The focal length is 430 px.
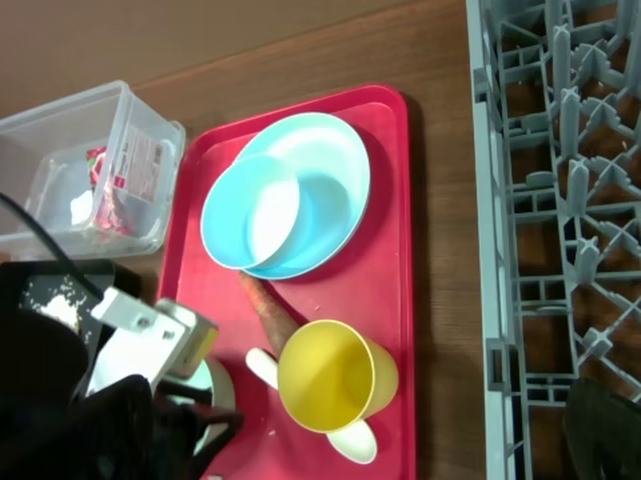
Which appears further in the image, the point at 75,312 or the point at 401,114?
the point at 75,312

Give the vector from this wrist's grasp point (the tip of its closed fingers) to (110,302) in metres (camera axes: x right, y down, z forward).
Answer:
(-0.136, 0.003, 0.181)

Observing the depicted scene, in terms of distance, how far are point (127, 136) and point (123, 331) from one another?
0.958 ft

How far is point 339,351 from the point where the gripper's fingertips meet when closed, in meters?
0.265

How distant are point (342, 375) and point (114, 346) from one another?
17.5 centimetres

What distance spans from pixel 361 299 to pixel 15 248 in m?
0.473

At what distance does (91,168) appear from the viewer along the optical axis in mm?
594

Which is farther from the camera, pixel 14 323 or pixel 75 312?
pixel 75 312

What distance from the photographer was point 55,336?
0.697 ft

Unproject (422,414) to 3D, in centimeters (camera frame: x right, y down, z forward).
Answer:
(8.2, 13.9, 34.0)

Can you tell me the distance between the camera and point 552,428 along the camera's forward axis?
0.955ft

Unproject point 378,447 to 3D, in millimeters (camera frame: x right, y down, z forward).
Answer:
(48, 168, 347)

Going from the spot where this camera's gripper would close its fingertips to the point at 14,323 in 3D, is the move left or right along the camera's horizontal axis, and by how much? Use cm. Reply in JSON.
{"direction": "left", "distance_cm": 14.5}

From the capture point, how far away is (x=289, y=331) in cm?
40.1

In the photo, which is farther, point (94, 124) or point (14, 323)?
point (94, 124)

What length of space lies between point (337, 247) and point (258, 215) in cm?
11.7

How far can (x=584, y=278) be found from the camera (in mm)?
292

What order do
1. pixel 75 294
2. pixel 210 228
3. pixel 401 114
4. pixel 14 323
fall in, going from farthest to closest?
pixel 75 294 → pixel 210 228 → pixel 401 114 → pixel 14 323

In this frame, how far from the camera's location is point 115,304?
27.7cm

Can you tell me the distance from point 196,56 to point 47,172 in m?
0.316

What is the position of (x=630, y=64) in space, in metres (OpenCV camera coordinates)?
(0.232, -0.132, 0.301)

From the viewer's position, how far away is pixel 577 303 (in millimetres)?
302

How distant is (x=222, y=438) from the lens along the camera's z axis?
0.331m

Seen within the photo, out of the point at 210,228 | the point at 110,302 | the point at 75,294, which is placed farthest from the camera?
the point at 75,294

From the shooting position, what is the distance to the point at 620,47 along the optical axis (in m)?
0.337

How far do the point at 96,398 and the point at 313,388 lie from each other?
0.275 meters

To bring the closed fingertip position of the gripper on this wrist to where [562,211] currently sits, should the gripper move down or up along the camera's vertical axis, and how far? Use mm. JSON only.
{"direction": "up", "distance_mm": 57}
